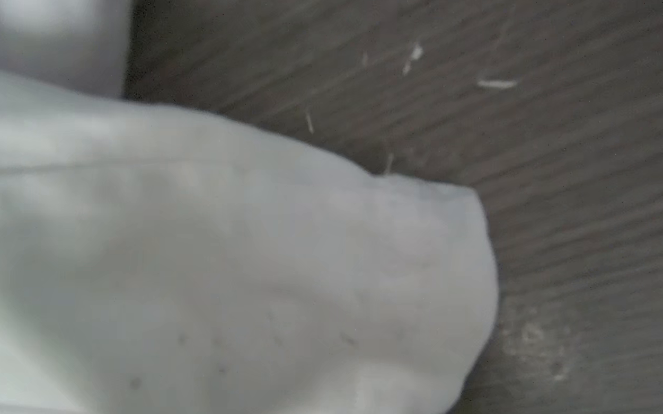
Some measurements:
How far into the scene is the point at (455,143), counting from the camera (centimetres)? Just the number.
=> 8.1
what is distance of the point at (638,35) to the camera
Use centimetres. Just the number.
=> 7.2
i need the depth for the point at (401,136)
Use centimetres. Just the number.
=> 8.3
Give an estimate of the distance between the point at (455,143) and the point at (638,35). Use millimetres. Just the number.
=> 36
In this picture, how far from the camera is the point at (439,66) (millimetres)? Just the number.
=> 79
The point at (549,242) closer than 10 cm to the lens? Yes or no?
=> yes
